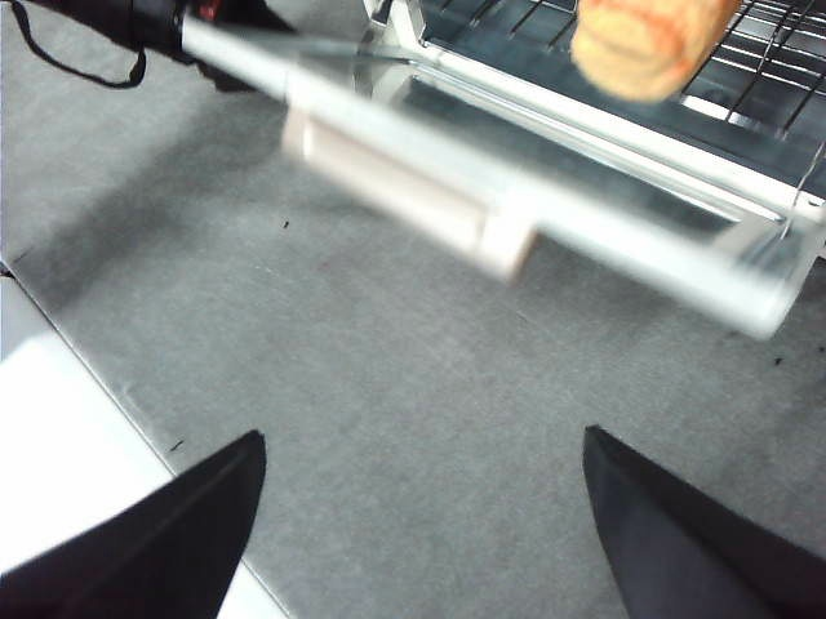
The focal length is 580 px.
Question: the 3d offset from hand to the golden-orange bread in hand frame
Report lengths in meters. Count left and down and forward as positive.
Answer: (-0.092, -0.085, +0.171)

